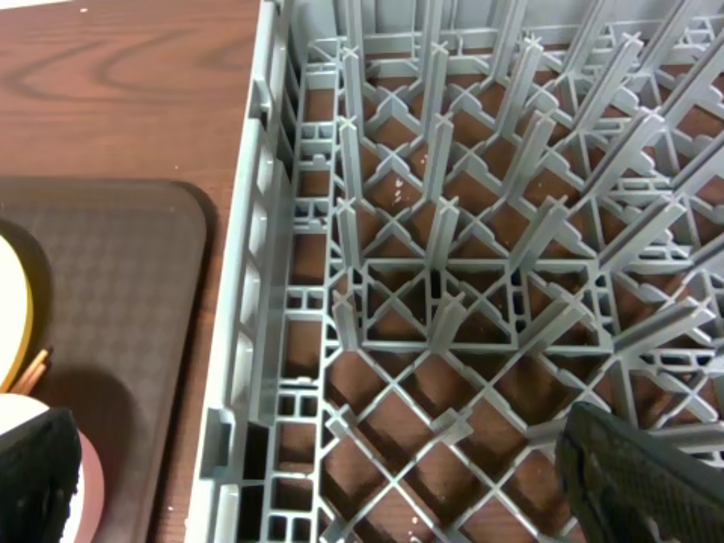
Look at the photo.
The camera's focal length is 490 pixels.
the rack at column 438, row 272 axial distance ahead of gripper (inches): 8
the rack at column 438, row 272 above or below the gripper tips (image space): above
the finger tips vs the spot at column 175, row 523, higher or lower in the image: higher
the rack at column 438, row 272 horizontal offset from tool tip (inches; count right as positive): +3
